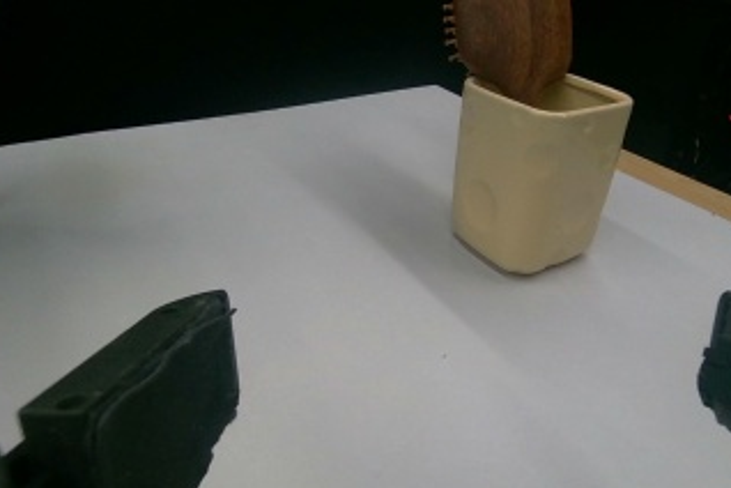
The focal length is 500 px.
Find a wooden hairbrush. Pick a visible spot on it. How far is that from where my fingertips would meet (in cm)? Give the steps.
Where the fingertips would meet: at (463, 305), depth ~ 11.2 cm
Wooden hairbrush: at (509, 35), depth ~ 27.9 cm
Ahead = object depth - fingertip depth = 27.9 - 11.2 = 16.7 cm
Right of the fingertips ~ 3.9 cm
Down from the fingertips ~ -14.1 cm
Straight-line distance = sqrt(ahead**2 + right**2 + down**2) = sqrt(16.7**2 + 3.9**2 + (-14.1)**2) = 22.2 cm
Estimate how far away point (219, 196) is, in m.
0.39
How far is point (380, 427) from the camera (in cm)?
22.9
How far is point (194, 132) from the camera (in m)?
0.49
